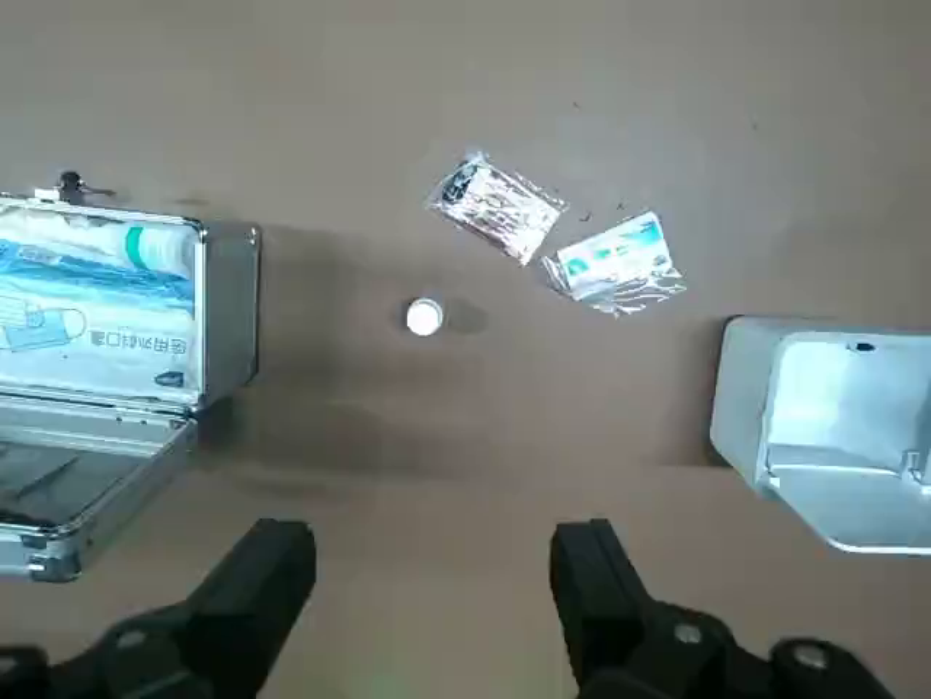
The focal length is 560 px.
- Could you tell me the width of the small white medicine bottle in centimetres? Reply in plain English.
- About 3.3 cm, judging by the image.
- camera to the small white medicine bottle distance pls
Measure in centimetres. Reply in plain English.
- Around 50.8 cm.
- How distant is the blue-and-white glove packet at (x=611, y=262) from the white waste bin at (x=829, y=436) in centimetres? Reply in plain English.
- That's roughly 28.8 cm.
- What's the depth to the white waste bin in centimetres? Reply in plain English.
- Roughly 57.0 cm.
